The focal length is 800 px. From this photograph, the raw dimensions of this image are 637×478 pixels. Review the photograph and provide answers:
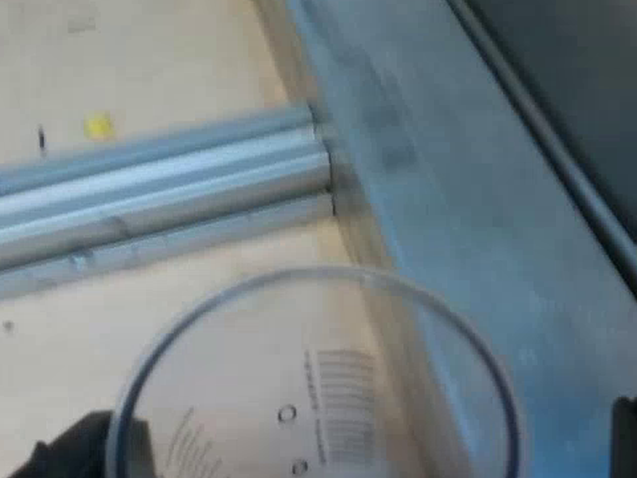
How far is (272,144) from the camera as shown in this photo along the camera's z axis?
0.258 metres

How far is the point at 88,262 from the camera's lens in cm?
25.7

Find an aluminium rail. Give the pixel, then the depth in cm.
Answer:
[117, 203], 24.5 cm

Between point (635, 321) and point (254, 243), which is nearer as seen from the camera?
point (635, 321)

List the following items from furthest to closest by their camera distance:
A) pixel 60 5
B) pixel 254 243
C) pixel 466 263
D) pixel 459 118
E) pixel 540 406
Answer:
pixel 60 5 → pixel 254 243 → pixel 459 118 → pixel 466 263 → pixel 540 406

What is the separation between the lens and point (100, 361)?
0.243 meters

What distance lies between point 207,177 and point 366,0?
78 millimetres

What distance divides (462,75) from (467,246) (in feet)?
0.214

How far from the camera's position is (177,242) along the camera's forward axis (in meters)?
0.261

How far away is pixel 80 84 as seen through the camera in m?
0.328

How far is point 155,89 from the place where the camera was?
324 millimetres

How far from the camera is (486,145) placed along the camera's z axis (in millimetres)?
221

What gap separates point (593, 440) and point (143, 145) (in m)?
0.164

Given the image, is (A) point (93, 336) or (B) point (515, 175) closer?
(B) point (515, 175)

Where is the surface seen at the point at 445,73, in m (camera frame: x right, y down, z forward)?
(0.038, -0.049, 0.241)

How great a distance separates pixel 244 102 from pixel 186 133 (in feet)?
0.193

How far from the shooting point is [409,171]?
0.710 feet

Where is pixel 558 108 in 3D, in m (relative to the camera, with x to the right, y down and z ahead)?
(0.066, -0.036, 0.224)

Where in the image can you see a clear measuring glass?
(317, 429)
